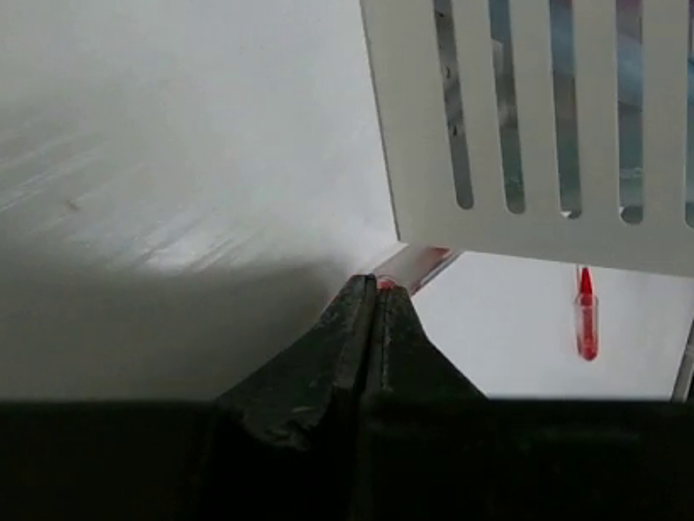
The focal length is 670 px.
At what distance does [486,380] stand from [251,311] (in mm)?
123

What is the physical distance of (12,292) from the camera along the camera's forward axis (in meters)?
0.095

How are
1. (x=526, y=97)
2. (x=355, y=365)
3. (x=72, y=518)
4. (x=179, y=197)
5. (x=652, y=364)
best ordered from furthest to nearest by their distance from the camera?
(x=652, y=364) → (x=526, y=97) → (x=179, y=197) → (x=355, y=365) → (x=72, y=518)

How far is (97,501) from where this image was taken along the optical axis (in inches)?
1.29

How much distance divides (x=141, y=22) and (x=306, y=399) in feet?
0.212

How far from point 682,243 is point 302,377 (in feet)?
0.289

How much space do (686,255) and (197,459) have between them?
0.123 metres

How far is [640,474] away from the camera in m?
0.031

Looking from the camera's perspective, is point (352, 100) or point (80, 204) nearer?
point (80, 204)

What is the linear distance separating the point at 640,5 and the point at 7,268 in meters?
0.114

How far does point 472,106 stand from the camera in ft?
0.476

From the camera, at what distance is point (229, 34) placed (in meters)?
0.119

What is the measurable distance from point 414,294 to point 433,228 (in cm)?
2.3

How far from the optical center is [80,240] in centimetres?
10.1

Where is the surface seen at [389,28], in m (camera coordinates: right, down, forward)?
(0.010, -0.053, 0.148)

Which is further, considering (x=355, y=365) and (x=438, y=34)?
(x=438, y=34)

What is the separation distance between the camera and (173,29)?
110mm

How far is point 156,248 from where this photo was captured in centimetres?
11.3

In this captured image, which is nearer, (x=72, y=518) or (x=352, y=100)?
(x=72, y=518)

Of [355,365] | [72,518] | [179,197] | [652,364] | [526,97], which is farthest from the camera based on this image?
[652,364]

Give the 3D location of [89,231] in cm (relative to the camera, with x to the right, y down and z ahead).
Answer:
(-3.8, -0.4, 10.3)

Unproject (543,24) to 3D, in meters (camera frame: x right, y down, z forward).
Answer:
(0.039, -0.047, 0.128)

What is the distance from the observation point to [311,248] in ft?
0.479
